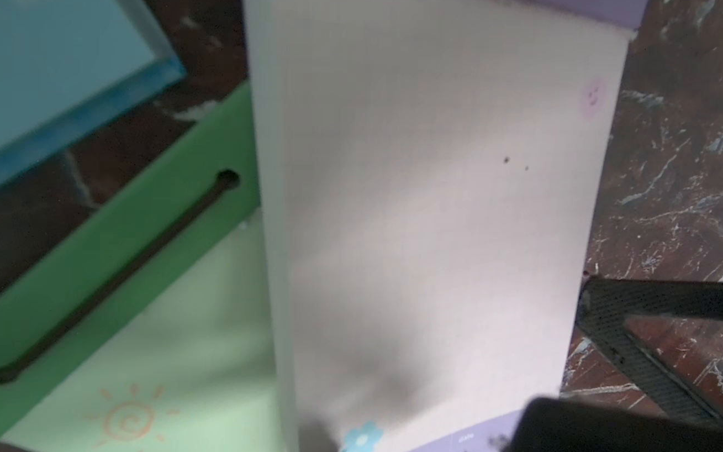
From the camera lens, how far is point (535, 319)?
10.7 cm

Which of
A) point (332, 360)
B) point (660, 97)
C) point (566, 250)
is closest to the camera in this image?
point (332, 360)

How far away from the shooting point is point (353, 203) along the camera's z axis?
7.3 centimetres

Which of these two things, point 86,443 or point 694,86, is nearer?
point 86,443

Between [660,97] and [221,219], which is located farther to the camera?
[660,97]

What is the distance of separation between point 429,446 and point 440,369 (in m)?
0.027

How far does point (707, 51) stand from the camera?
0.127 metres

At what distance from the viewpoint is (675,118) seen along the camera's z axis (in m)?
0.135

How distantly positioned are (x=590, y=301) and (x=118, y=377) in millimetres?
131

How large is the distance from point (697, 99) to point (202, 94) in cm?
17.2

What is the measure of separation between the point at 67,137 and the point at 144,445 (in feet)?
0.231

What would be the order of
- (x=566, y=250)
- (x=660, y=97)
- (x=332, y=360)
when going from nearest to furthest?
(x=332, y=360) < (x=566, y=250) < (x=660, y=97)

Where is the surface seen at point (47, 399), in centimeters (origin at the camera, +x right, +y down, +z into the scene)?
(-6.8, 3.6, 8.6)

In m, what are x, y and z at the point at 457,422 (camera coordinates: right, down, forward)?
(0.029, 0.056, 0.106)

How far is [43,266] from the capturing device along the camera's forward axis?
0.243 ft

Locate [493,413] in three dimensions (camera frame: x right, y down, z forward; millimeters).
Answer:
(43, 57, 113)

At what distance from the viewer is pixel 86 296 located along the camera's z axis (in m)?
0.077

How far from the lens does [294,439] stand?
86mm

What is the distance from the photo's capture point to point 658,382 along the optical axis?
10.0cm

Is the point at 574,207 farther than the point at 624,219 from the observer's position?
No

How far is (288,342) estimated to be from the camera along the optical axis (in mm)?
78

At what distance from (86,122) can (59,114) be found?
14 mm

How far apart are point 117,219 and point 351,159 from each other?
45mm
